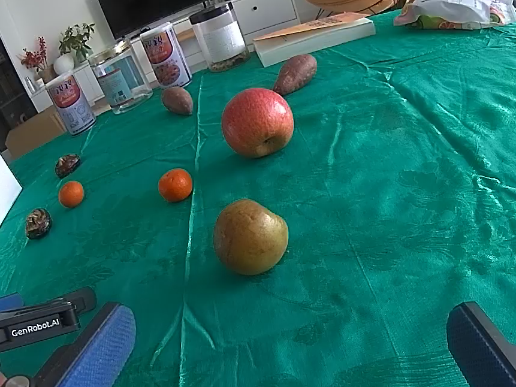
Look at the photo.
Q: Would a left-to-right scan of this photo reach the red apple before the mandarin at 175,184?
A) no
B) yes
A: A
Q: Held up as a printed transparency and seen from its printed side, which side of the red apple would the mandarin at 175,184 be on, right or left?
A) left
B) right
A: A
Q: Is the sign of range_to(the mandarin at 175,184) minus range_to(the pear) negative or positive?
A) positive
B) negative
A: A
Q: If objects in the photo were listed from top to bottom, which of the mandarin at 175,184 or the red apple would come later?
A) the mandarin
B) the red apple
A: A
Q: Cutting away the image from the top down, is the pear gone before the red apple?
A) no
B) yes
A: A
